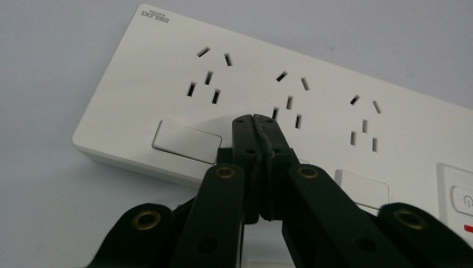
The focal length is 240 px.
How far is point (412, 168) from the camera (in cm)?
12.9
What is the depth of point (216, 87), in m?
0.124
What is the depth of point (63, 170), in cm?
12.1
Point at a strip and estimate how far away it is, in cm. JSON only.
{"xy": [311, 105], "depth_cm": 13.0}
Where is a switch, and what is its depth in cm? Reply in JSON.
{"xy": [186, 141], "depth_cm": 11.1}
